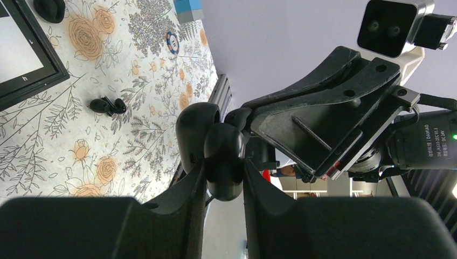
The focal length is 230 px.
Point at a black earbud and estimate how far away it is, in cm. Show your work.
Location: (102, 106)
Edges: (90, 103), (126, 108)
Span in pixels = √((126 − 90)² + (108 − 103)²) = 36 px
True span ≈ 4.1 cm
Depth = focal length × true span / span in pixels = 230 × 4.1 / 36 = 26.2 cm
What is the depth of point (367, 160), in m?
0.236
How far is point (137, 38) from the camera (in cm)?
32.3
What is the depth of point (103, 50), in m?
0.263
